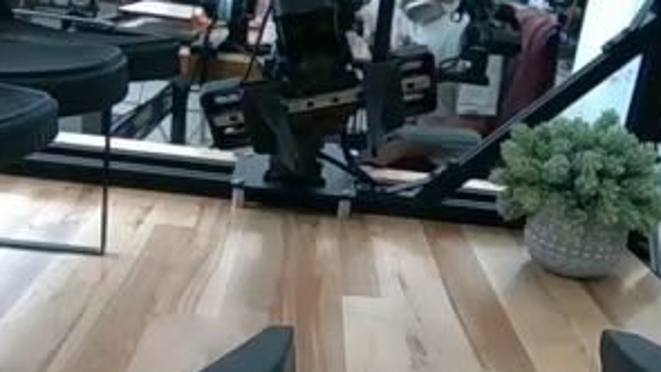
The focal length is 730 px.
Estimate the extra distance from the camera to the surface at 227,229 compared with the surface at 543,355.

0.168 metres

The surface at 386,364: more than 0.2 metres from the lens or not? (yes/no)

yes

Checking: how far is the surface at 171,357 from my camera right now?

0.458 metres

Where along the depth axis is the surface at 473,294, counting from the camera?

0.599 metres

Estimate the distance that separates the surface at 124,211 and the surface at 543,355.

0.403 metres

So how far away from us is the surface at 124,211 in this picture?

0.693 metres

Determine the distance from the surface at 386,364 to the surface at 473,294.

0.150 metres

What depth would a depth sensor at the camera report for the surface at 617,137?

0.625 metres

